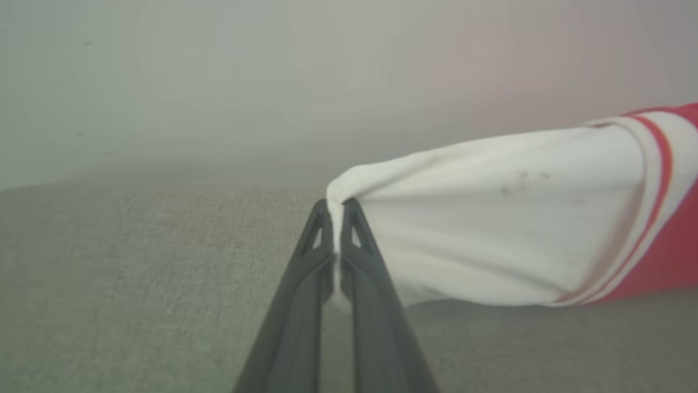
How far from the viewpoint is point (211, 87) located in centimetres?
32.3

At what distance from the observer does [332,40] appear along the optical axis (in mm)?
283

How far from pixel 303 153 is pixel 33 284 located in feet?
0.861

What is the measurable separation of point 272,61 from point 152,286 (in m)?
0.226

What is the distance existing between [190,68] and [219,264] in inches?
8.90

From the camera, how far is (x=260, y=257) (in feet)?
0.635

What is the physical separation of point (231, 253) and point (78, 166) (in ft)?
1.100

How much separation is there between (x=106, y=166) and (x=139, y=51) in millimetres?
168

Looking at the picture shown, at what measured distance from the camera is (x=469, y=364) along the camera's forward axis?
0.507 feet

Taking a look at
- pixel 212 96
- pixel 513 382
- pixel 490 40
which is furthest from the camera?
pixel 212 96

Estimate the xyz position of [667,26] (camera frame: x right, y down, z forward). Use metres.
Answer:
(0.281, -0.149, 0.253)

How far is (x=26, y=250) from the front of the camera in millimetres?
186

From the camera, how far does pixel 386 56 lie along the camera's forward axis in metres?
0.289

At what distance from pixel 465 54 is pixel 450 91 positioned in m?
0.038

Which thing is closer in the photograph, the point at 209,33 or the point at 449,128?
the point at 209,33

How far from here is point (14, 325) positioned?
0.498ft

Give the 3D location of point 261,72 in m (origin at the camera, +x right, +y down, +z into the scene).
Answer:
(-0.088, -0.125, 0.308)

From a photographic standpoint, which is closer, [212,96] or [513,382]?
[513,382]

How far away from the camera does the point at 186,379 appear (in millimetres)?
141

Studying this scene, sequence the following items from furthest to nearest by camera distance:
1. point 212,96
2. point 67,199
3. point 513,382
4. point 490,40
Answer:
1. point 212,96
2. point 490,40
3. point 67,199
4. point 513,382

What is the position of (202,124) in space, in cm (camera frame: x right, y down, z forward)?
(-17.1, -8.4, 35.6)

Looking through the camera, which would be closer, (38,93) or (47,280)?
(47,280)

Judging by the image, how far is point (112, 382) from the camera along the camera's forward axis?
138 millimetres
